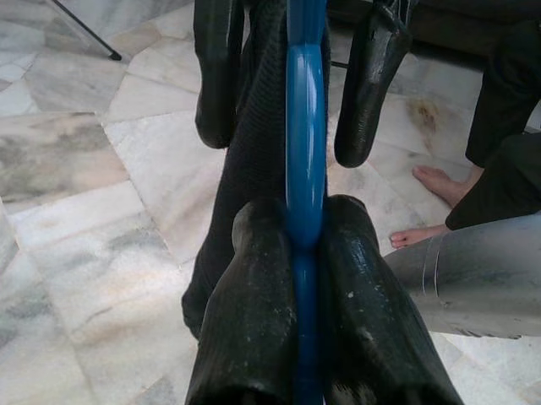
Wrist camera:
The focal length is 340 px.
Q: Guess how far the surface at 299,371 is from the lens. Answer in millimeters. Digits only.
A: 69
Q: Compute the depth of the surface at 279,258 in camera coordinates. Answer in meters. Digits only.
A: 0.067
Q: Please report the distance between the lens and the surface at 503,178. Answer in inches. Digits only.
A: 22.5
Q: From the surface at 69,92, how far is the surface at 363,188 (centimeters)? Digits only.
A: 96.6
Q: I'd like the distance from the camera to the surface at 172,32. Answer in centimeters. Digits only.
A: 125.3
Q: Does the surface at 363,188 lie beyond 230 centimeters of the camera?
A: no
